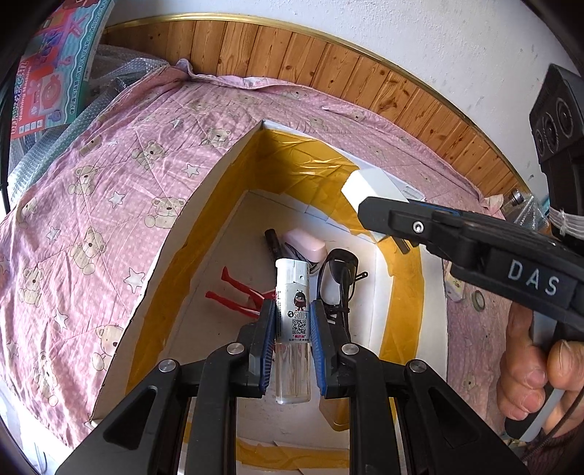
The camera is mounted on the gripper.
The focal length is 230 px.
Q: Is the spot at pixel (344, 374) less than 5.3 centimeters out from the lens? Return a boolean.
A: false
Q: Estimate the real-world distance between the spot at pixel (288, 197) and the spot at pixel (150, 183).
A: Close to 21.0 centimeters.
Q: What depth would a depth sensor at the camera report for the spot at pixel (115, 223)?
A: I'd say 23.1 centimeters.
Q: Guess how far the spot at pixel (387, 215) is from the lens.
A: The depth is 10.8 centimeters.
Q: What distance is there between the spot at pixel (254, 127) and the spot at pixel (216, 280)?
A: Best guess: 17.2 centimeters.
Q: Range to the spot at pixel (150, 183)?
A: It's roughly 27.7 centimeters from the lens.
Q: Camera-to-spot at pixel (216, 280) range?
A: About 24.0 centimeters from the camera.
